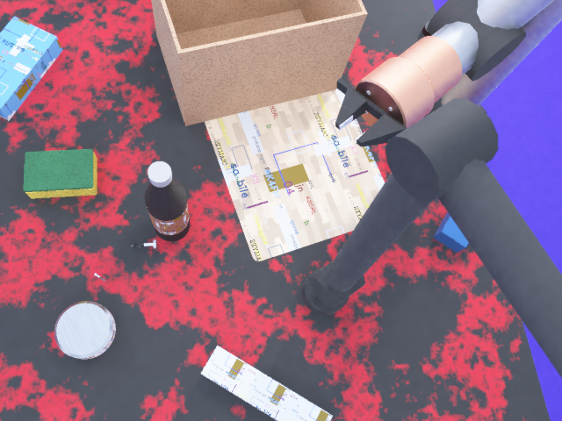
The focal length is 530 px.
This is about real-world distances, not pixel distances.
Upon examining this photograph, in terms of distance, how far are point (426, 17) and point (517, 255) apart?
0.858 meters

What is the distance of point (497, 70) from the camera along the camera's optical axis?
0.750 meters

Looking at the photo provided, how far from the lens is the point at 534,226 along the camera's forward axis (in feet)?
6.098

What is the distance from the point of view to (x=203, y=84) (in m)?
0.854

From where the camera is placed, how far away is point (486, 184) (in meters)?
0.388

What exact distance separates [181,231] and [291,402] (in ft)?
1.038

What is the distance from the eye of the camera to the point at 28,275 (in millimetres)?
845

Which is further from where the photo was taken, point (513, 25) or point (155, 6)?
point (155, 6)

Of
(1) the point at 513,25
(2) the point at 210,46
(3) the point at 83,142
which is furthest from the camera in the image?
(3) the point at 83,142

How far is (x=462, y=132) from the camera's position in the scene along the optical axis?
1.253ft

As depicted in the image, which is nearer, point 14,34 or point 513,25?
point 513,25

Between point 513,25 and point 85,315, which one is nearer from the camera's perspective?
point 513,25

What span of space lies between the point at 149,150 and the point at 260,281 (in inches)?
12.06

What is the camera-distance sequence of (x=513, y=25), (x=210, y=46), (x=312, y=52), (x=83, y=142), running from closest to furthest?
(x=513, y=25) < (x=210, y=46) < (x=312, y=52) < (x=83, y=142)

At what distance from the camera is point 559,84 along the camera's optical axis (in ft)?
6.807

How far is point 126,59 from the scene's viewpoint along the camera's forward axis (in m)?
0.993

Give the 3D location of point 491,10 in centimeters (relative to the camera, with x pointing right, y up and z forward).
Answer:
(24.9, 23.7, 62.4)

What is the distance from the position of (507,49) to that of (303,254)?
44.8 cm

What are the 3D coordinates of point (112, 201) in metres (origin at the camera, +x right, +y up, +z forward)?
(-0.287, 0.016, 0.901)

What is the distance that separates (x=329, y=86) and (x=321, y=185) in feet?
0.649

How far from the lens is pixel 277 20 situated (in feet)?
3.476

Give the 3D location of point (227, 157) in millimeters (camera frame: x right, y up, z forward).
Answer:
(-96, 96, 953)

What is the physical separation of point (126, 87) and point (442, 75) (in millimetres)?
598
